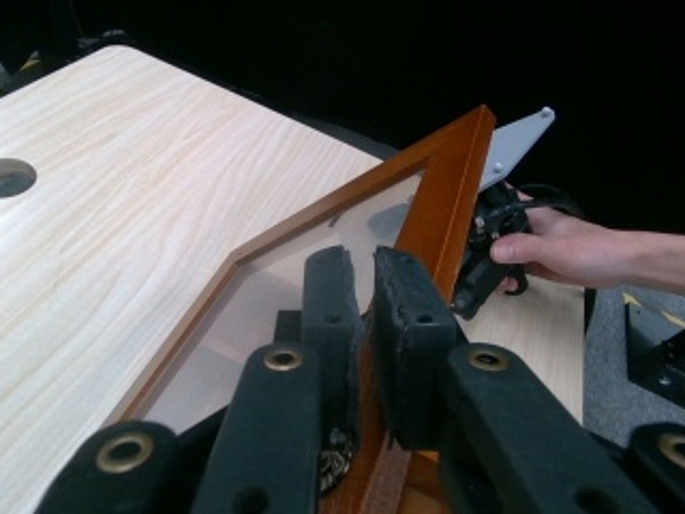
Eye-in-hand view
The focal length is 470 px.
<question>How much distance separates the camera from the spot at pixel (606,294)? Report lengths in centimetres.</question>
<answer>Approx. 165.7 centimetres</answer>
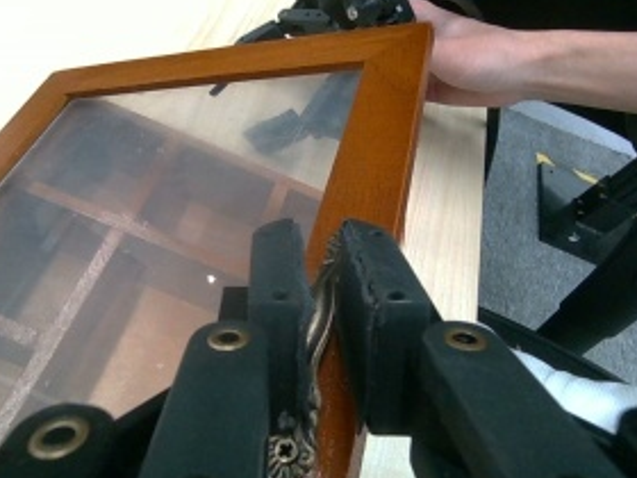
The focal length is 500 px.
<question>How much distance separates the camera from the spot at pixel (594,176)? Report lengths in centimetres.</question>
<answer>Approx. 176.6 centimetres</answer>
